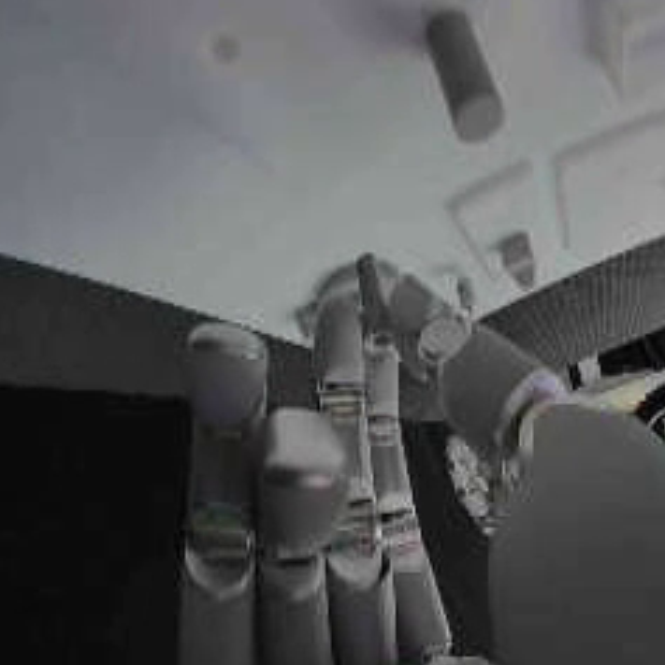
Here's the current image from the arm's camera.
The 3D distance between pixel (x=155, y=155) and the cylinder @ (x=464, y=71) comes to 4.7 inches.
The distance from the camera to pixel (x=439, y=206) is 8.4 inches.
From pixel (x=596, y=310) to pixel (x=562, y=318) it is 2.0 inches.
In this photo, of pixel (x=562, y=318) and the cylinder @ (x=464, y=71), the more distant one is pixel (x=562, y=318).
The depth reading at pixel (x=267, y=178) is 7.0 inches.
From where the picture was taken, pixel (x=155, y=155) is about 6.0 inches away.
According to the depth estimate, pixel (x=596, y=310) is 15.5 inches from the camera.
